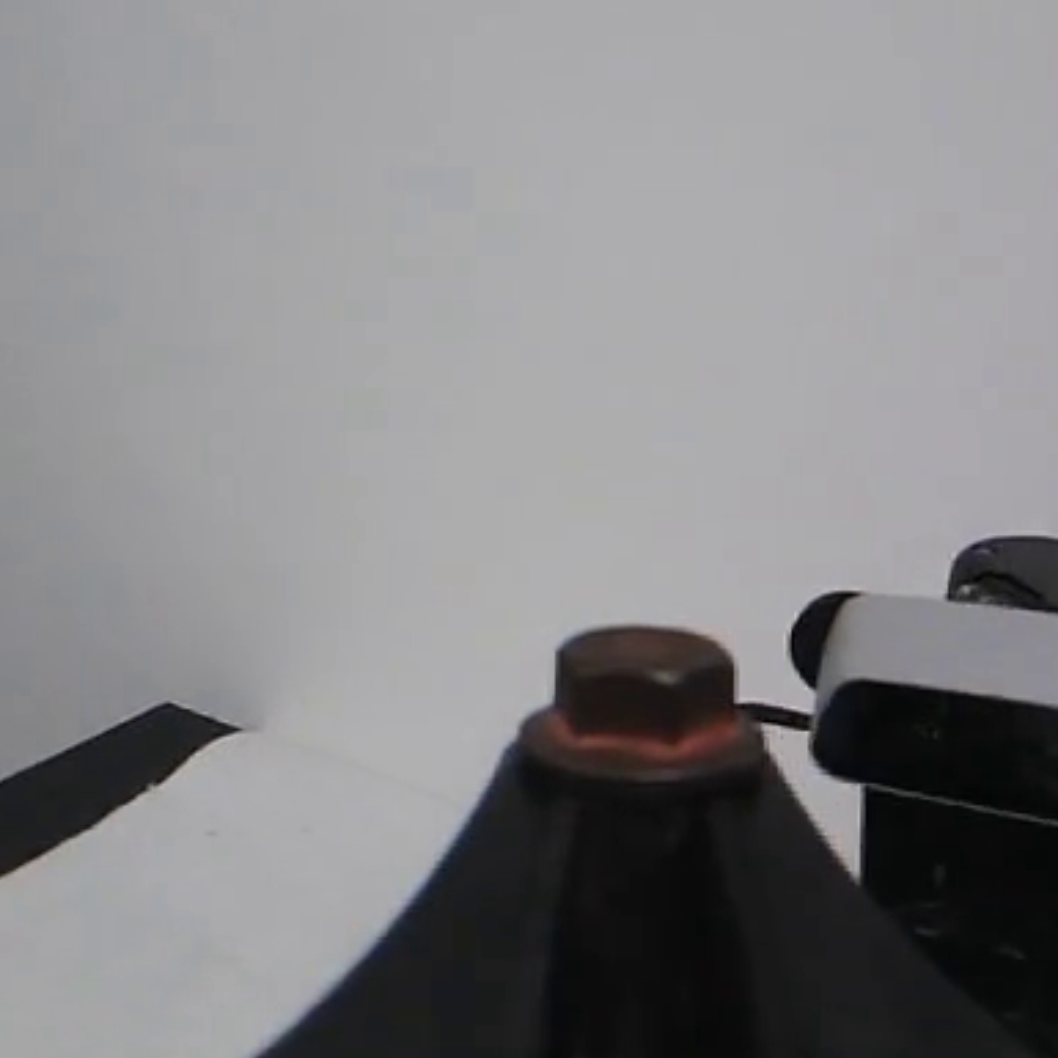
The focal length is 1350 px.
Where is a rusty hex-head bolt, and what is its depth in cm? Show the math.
Location: (636, 682)
Edges: (556, 685), (735, 685)
Size in the image = 735 - 556 = 179 px
Real size ~ 1.4 cm
Distance from the camera = focal length * real size / size in the image = 1350 * 1.4 / 179 = 10.6 cm
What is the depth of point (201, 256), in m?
0.798
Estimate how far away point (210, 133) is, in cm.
76.9
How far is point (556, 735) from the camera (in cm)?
10.8
